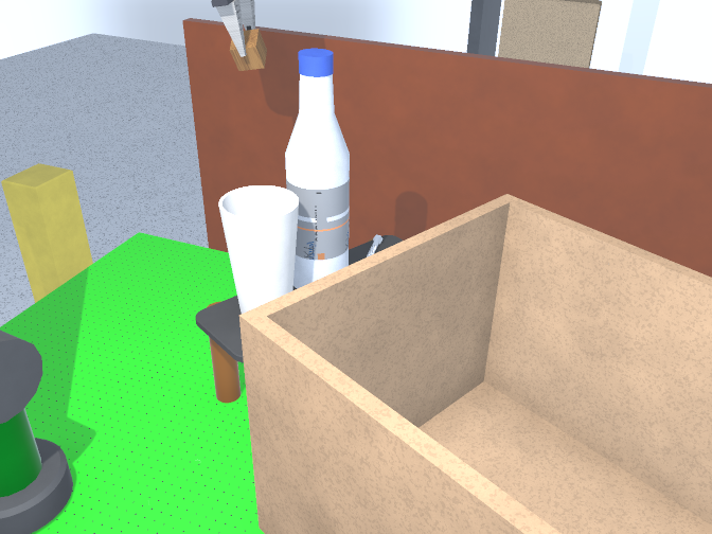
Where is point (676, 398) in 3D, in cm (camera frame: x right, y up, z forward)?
(27.0, -11.1, 55.7)

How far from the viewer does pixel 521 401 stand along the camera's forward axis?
698 millimetres

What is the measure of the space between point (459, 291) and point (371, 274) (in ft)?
0.43

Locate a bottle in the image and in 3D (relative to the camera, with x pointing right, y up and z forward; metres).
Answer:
(318, 173), at (-0.034, 0.085, 0.613)

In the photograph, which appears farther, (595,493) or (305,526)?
(595,493)

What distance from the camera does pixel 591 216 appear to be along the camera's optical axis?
92.6 centimetres

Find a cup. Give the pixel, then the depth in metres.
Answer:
(261, 242), 0.584 metres

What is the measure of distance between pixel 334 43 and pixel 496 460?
0.61 meters

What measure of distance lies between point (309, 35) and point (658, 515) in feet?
2.45

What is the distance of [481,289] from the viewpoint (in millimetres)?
648

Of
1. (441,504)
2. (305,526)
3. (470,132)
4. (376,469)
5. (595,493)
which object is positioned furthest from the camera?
(470,132)

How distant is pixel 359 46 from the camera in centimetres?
93.7

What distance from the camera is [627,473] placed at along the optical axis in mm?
623

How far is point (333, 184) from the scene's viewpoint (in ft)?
2.05

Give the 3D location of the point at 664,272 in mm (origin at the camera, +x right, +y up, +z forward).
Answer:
(246, -5, 525)

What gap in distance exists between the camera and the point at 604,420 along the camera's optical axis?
623 millimetres

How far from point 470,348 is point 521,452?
112mm

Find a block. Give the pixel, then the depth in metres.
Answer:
[251,51], 0.696 metres

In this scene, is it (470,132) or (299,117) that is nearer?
(299,117)

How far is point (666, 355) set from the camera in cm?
54.9
